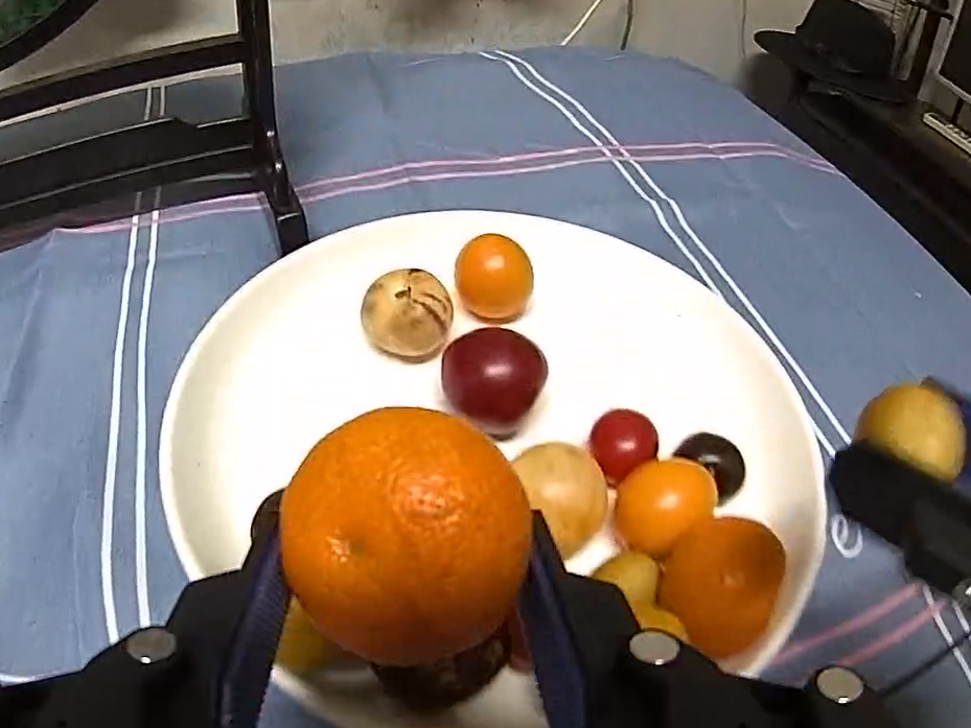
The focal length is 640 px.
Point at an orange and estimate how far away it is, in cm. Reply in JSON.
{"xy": [402, 516], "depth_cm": 9.5}
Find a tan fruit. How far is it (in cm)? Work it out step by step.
Pixel: (409, 308)
Endpoints: (363, 301), (451, 323)
Apparent span = sqrt((451 - 363)**2 + (323 - 301)**2) = 91 px
True span ~ 3.9 cm
Depth = focal length * true span / apparent span = 640 * 3.9 / 91 = 27.4 cm
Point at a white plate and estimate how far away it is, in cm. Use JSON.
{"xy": [281, 365], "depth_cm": 27.1}
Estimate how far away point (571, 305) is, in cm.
30.4
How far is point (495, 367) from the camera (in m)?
0.237
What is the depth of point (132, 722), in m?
0.061
